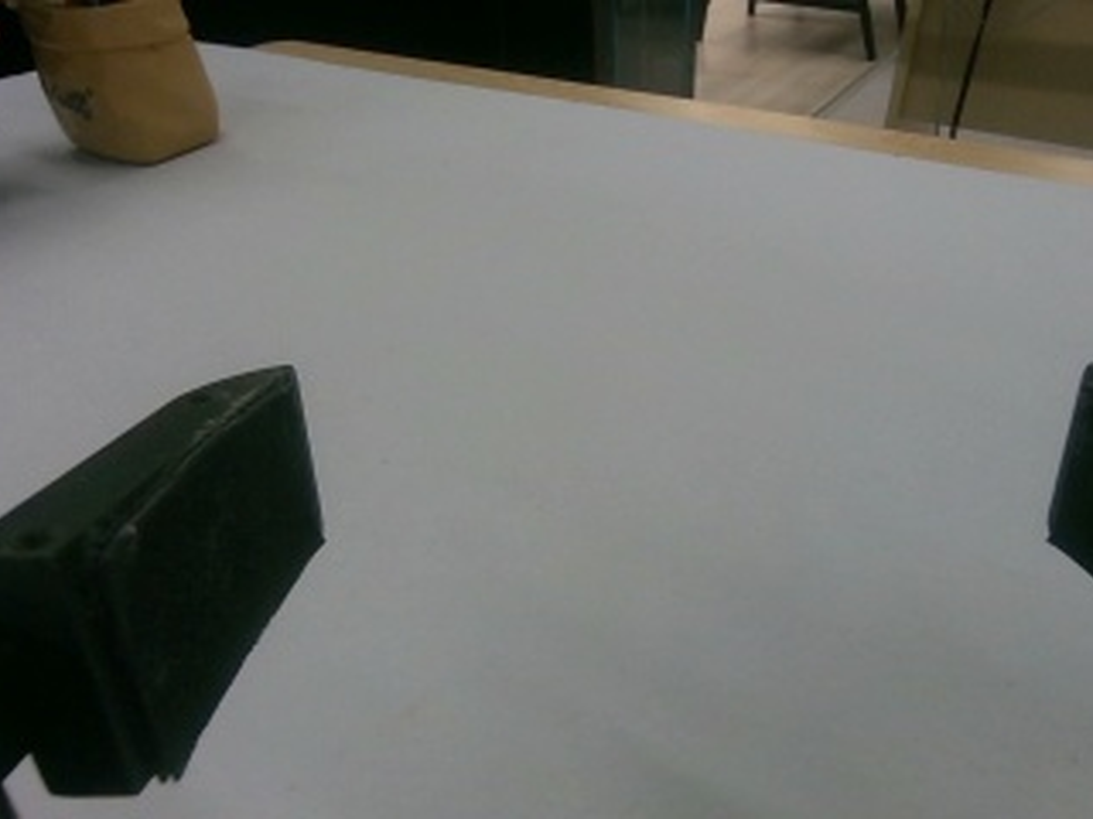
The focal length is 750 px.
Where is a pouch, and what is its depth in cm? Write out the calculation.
Position in the image: (117, 59)
Endpoints: (50, 95), (192, 47)
Apparent size = √((192 − 50)² + (95 − 47)²) = 150 px
Actual size ≈ 7.5 cm
Distance from the camera = focal length × actual size ÷ apparent size = 750 × 7.5 ÷ 150 = 37.5 cm
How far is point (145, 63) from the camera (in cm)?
37.5
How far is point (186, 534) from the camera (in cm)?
6.4
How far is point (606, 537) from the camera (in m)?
0.193
